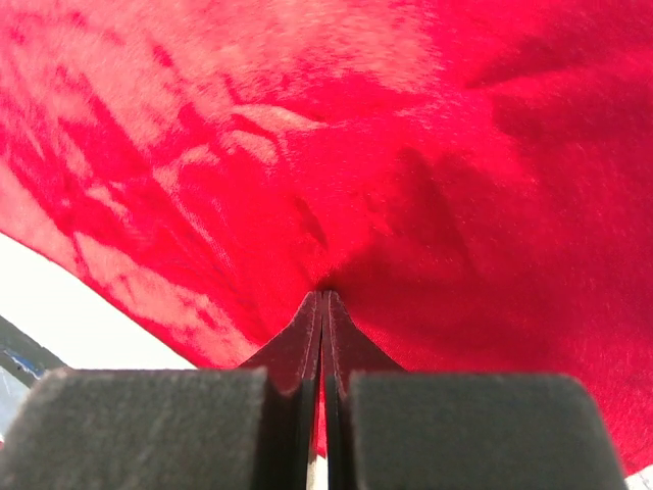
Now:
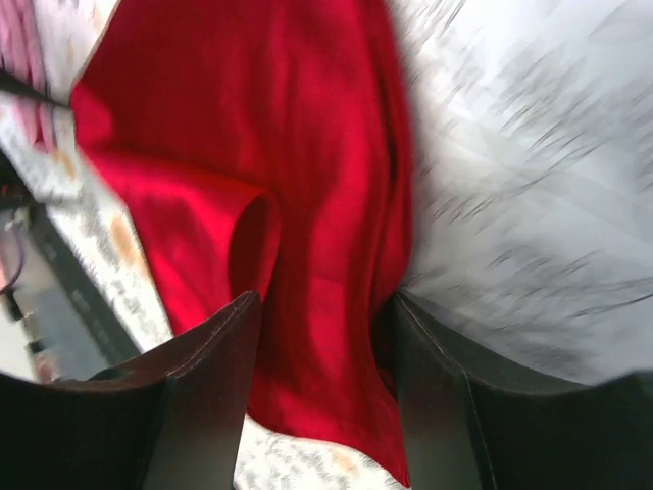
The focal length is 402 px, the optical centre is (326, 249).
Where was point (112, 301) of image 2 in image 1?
out of view
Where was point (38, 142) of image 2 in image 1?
out of view
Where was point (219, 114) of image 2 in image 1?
out of view
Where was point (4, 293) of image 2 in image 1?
out of view
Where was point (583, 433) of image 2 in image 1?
on the gripper
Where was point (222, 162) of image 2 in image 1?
out of view
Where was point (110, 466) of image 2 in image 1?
on the gripper
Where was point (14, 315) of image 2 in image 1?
out of view
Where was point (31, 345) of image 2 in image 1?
out of view
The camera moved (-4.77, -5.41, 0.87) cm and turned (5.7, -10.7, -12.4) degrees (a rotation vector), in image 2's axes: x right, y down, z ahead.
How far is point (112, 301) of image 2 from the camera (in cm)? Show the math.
Same point in image 1: out of view, so can't triangulate
Depth by eye ≈ 39.8 cm
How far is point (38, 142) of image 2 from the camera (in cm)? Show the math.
Same point in image 1: out of view, so can't triangulate
Depth by eye ≈ 35.6 cm
